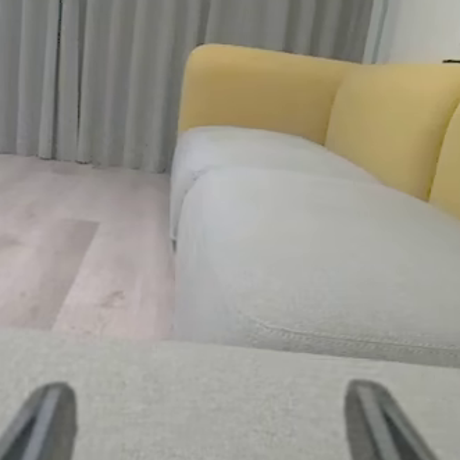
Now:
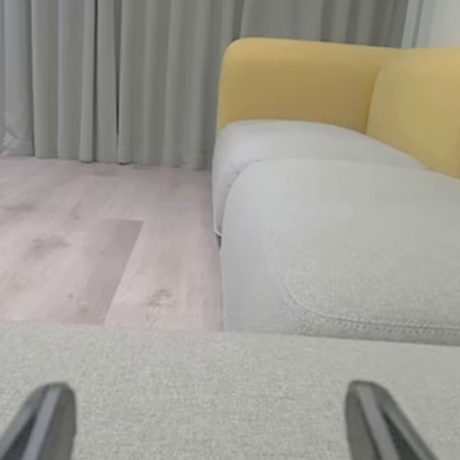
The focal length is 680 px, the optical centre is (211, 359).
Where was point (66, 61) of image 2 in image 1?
[28, 57]
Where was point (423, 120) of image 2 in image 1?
[379, 135]
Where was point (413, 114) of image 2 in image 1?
[370, 129]
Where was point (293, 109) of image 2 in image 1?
[254, 117]
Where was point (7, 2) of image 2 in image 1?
out of view
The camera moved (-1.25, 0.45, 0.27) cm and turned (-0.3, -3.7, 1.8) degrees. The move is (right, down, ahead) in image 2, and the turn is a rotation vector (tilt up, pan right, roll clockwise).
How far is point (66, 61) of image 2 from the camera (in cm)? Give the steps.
Same point in image 1: (28, 57)
Lens distortion: small
Without the rotation = (28, 57) rotated by (0.3, 3.7, -1.8) degrees = (65, 63)
Shift in y = 63 - 61 = 2 px, too small to triangulate
Estimated depth ≈ 353.7 cm
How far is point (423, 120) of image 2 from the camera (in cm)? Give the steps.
Same point in image 1: (379, 135)
Lens distortion: small
Without the rotation = (379, 135) rotated by (0.3, 3.7, -1.8) degrees = (419, 121)
Shift in x = 419 - 423 = -4 px, too small to triangulate
Estimated depth ≈ 207.4 cm
